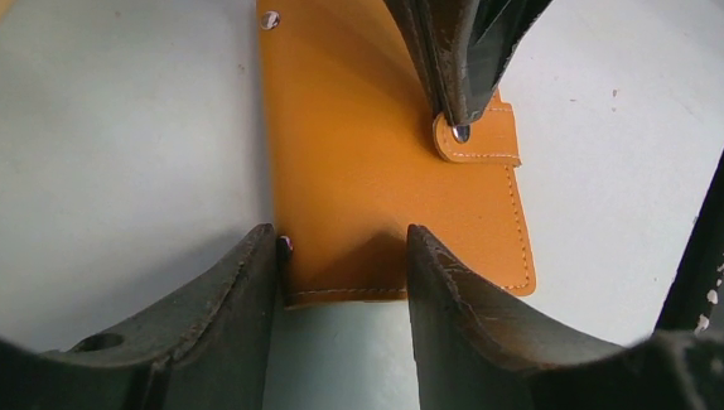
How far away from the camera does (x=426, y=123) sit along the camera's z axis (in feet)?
0.558

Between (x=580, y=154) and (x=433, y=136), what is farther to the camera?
(x=580, y=154)

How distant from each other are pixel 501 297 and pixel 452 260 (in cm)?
2.2

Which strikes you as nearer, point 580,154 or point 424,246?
point 424,246

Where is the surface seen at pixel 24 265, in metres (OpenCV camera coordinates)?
(-0.083, 0.015, 0.130)

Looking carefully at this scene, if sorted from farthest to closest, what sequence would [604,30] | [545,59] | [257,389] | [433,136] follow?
[604,30]
[545,59]
[433,136]
[257,389]

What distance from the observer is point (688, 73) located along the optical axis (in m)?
0.252

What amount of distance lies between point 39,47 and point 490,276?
0.147 metres

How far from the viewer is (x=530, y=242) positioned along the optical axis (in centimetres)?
17.5

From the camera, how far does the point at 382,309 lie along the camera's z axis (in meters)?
0.160

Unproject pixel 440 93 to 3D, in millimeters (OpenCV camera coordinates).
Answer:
(22, -31, 149)

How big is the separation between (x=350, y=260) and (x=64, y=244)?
7.3 centimetres

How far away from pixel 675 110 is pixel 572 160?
72mm

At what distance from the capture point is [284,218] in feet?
0.497

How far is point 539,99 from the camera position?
0.212m

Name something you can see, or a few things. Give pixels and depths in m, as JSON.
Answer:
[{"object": "card holder", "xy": [371, 146], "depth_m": 0.161}, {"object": "small metal stud", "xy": [285, 244], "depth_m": 0.149}]

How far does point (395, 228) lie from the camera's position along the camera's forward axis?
0.156 m

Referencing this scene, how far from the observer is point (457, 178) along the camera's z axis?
0.169m
